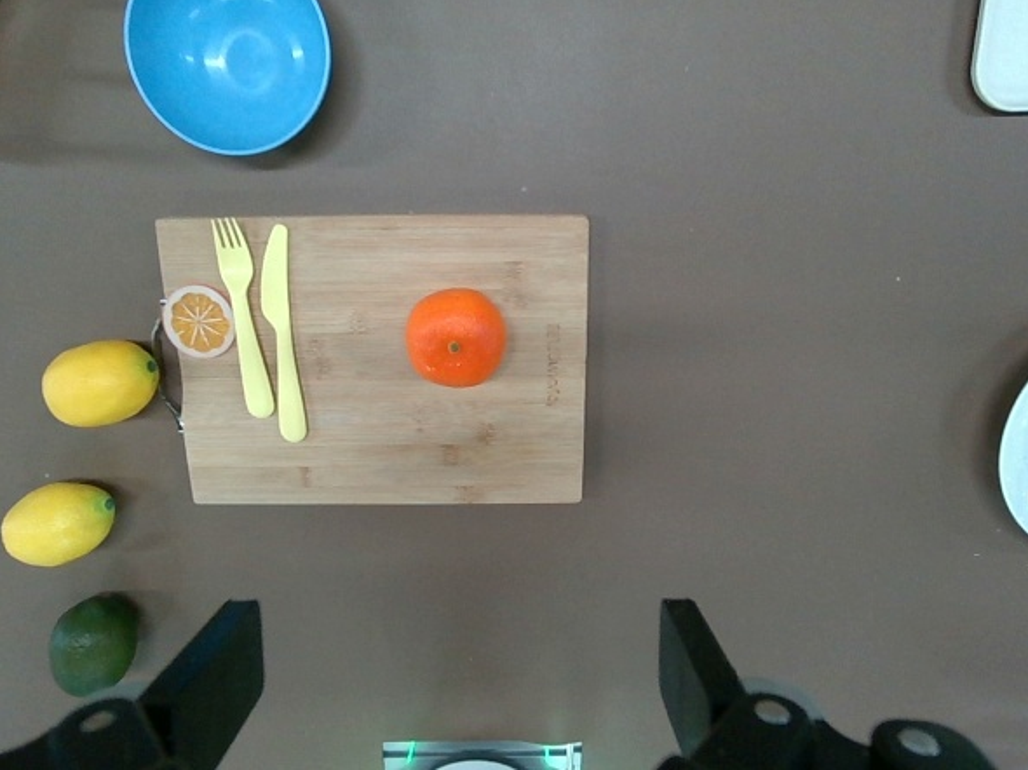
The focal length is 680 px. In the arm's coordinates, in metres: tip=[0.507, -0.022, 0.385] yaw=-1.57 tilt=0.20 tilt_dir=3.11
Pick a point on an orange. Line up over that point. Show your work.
Orange: pixel (455, 326)
Spot straight below the gripper: (494, 309)
Offset right in the image ≈ -0.026 m
Offset up in the image ≈ -0.006 m
Image right, in the arm's axes = (cos(yaw), sin(yaw)) = (cos(-1.57), sin(-1.57)) = (0.001, -1.000)
Image up, in the arm's axes = (-sin(yaw), cos(yaw)) = (1.000, 0.001)
Move = offset right × image right + offset up × image up = -0.026 × (0.001, -1.000) + (-0.006) × (1.000, 0.001) = (-0.006, 0.026) m
Goal = tip + move = (0.507, -0.022) + (-0.006, 0.026) = (0.501, 0.004) m
Distance to move = √((-0.006)² + 0.026²) = 0.027 m
Lined up to begin with (within 0.02 m)? 0.027 ≥ 0.02, so no
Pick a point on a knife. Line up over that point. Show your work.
Knife: pixel (274, 277)
Spot straight below the gripper: (494, 309)
Offset right in the image ≈ -0.168 m
Offset up in the image ≈ 0.022 m
Image right, in the arm's axes = (cos(yaw), sin(yaw)) = (cos(-1.57), sin(-1.57)) = (0.001, -1.000)
Image up, in the arm's axes = (-sin(yaw), cos(yaw)) = (1.000, 0.001)
Move = offset right × image right + offset up × image up = -0.168 × (0.001, -1.000) + 0.022 × (1.000, 0.001) = (0.022, 0.168) m
Goal = tip + move = (0.507, -0.022) + (0.022, 0.168) = (0.529, 0.146) m
Distance to move = √(0.022² + 0.168²) = 0.169 m
Lined up to begin with (within 0.02 m)? 0.169 ≥ 0.02, so no
